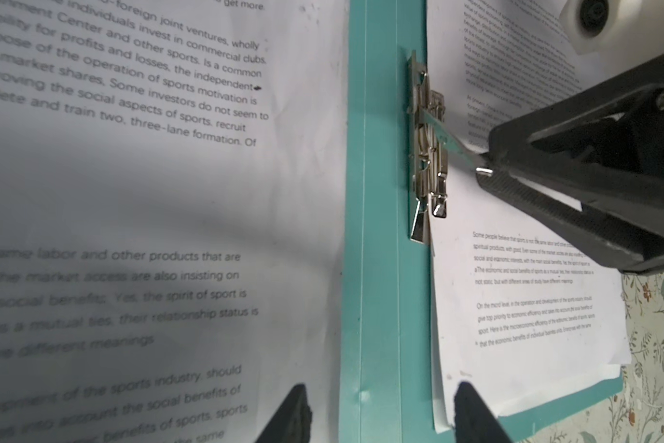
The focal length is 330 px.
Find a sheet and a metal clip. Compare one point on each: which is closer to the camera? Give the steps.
Sheet: pixel (134, 72), depth ≈ 11.4 cm
Metal clip: pixel (426, 102), depth ≈ 18.1 cm
Comparison: 11.4 < 18.1
Closer to the camera: sheet
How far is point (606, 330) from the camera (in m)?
0.27
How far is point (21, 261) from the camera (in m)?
0.09
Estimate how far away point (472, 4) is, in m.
0.22
